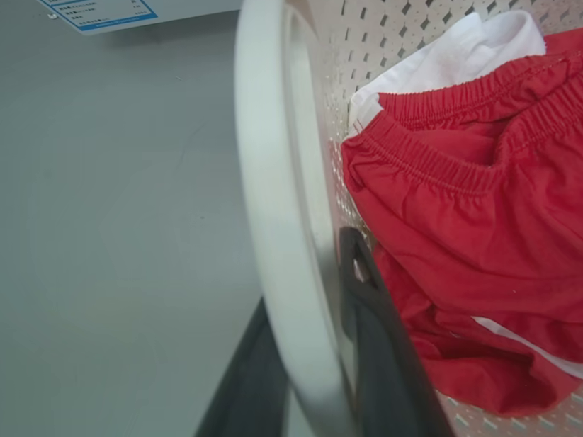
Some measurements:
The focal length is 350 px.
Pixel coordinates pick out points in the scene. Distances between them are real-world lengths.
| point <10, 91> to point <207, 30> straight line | 16 centimeters |
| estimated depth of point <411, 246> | 15 centimeters |
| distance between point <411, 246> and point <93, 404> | 24 centimeters |
